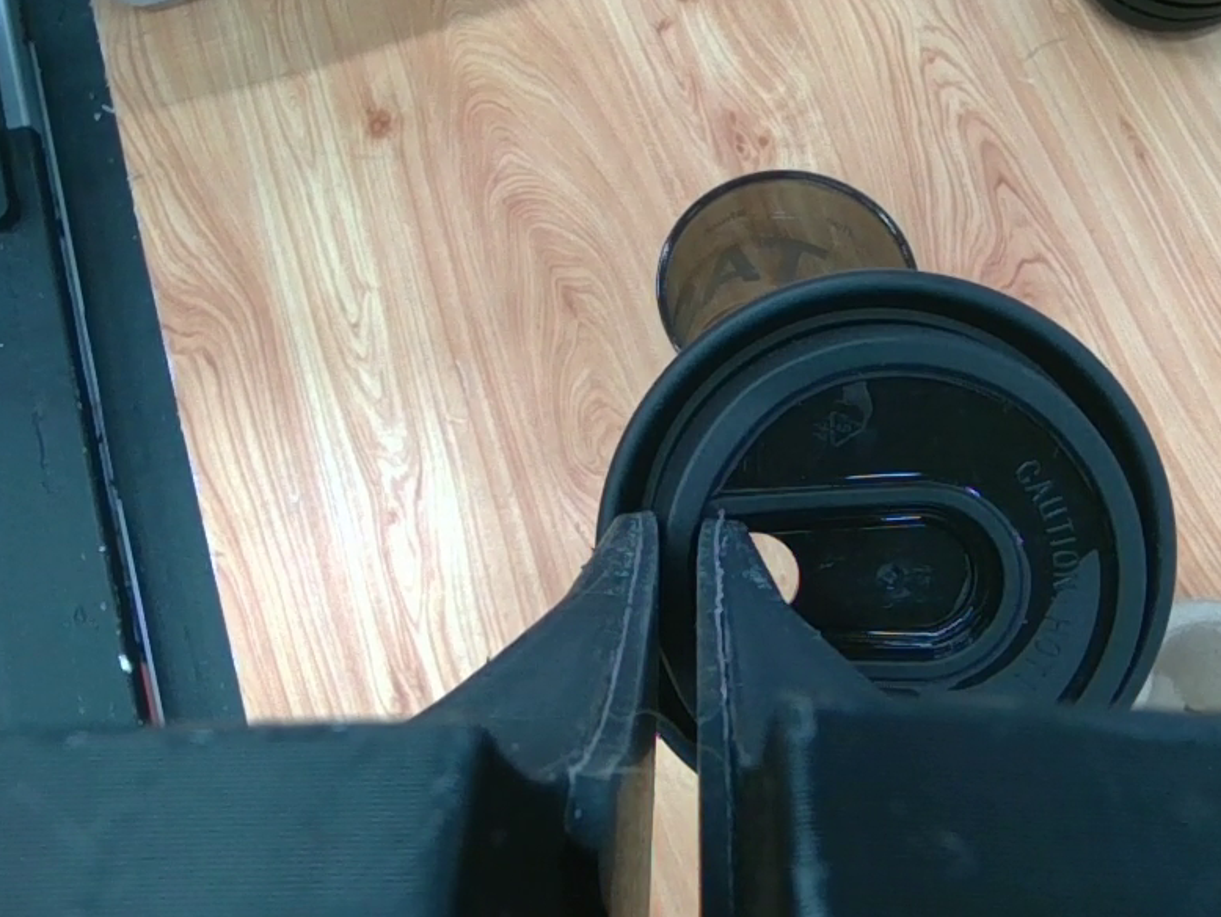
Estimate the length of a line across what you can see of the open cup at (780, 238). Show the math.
True size ~ 8.1 cm
Edges: (656, 282), (877, 205)
Apparent size = sqrt((877 - 656)**2 + (282 - 205)**2) = 234 px
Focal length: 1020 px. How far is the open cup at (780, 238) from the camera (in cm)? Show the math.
Distance = focal length * true size / apparent size = 1020 * 8.1 / 234 = 35.3 cm
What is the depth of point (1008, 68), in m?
0.479
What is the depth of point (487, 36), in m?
0.483
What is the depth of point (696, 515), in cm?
14.0
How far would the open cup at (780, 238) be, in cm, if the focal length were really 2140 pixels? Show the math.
Distance = focal length * true size / apparent size = 2140 * 8.1 / 234 = 74.1 cm
